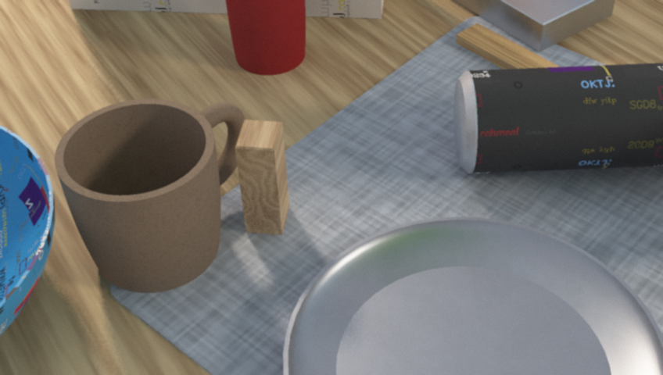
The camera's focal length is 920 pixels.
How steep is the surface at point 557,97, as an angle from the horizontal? Around 28°
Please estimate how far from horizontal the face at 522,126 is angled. Around 58°
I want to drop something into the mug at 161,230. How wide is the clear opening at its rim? Around 63mm
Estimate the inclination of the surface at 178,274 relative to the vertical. Around 8°
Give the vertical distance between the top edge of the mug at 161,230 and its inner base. Around 61mm
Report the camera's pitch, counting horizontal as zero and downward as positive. Around 43°
